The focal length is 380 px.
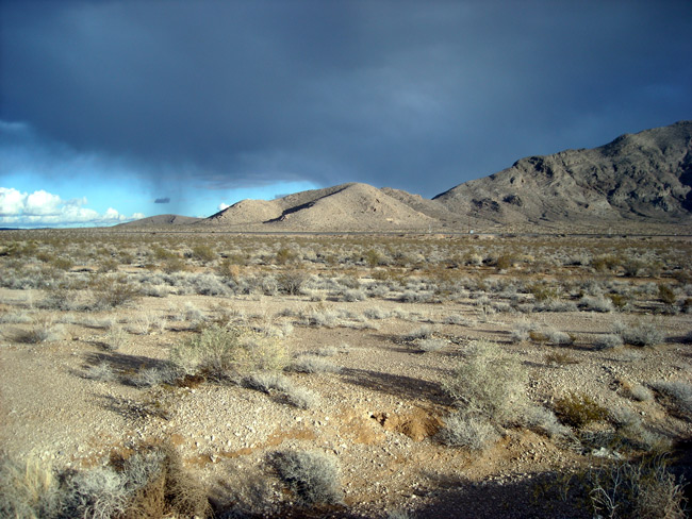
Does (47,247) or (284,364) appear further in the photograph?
(47,247)

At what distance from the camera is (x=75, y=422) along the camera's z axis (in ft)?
18.8

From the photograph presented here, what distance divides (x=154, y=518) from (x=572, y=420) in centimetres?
633

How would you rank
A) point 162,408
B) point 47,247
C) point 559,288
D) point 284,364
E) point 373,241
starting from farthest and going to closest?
point 373,241 → point 47,247 → point 559,288 → point 284,364 → point 162,408

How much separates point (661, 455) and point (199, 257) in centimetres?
3194

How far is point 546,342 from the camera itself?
10398 mm

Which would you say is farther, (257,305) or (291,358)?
(257,305)

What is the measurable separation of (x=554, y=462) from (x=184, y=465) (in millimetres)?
5205

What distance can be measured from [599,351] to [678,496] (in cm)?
609

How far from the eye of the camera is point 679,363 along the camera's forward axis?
8695 millimetres

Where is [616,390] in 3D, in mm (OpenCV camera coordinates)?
(5313, 2578, 7406)

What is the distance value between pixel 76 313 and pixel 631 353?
15970 mm

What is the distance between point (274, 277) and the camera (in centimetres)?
2034

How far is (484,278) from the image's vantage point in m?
23.2

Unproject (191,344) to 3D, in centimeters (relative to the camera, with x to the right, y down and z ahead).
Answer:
(-309, 169, 754)

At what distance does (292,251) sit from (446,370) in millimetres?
28339

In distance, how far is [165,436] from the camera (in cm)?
548

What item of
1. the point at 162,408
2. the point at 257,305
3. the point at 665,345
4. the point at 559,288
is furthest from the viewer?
the point at 559,288

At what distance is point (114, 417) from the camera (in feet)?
19.4

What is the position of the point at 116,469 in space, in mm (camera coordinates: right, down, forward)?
(-2935, 2690, 4832)

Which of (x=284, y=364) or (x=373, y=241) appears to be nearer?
(x=284, y=364)

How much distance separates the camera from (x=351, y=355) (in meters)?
9.33

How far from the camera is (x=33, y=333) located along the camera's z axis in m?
9.47
